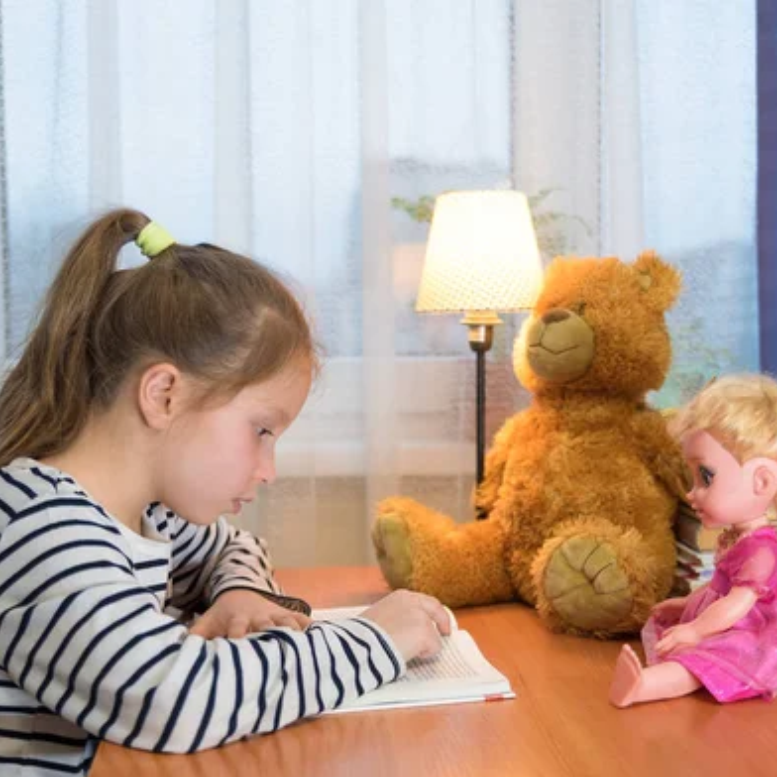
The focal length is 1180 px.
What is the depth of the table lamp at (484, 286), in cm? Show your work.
Opposite edges: (527, 195), (477, 483)
Real span ≈ 37.2 cm
Apparent span = √((527 − 477)² + (483 − 195)²) = 292 px
Depth = focal length × real span / apparent span = 1180 × 37.2 / 292 = 150.3 cm
